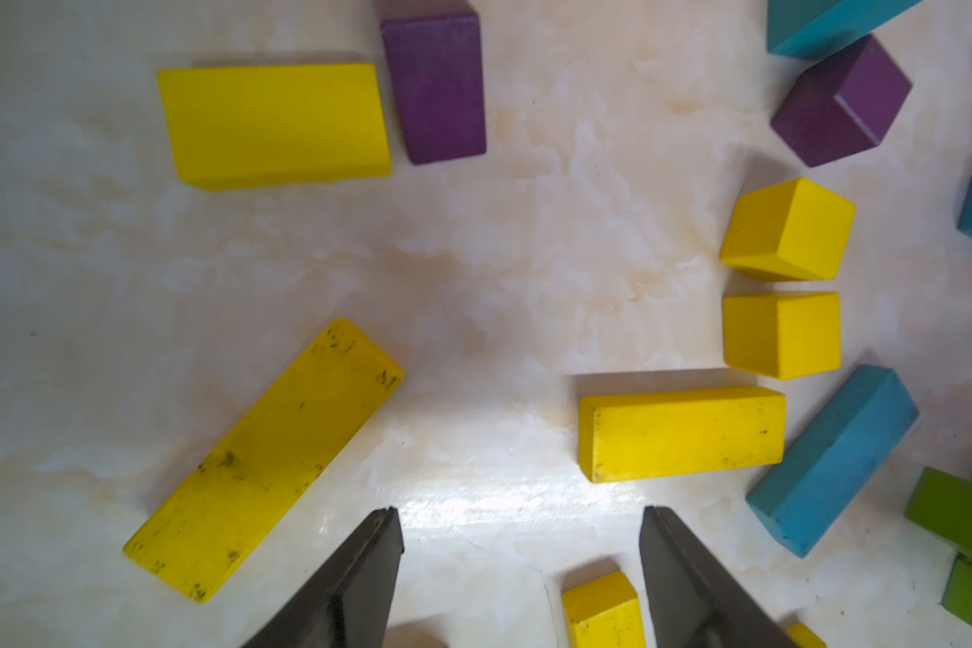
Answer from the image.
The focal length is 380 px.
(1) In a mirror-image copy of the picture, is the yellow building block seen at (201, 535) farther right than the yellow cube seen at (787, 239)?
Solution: Yes
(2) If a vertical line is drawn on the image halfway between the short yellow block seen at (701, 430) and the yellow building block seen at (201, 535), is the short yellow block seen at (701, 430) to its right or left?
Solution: Right
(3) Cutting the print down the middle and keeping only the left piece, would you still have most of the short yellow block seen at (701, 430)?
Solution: No
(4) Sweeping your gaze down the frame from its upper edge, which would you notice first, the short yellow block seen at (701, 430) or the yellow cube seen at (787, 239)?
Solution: The yellow cube
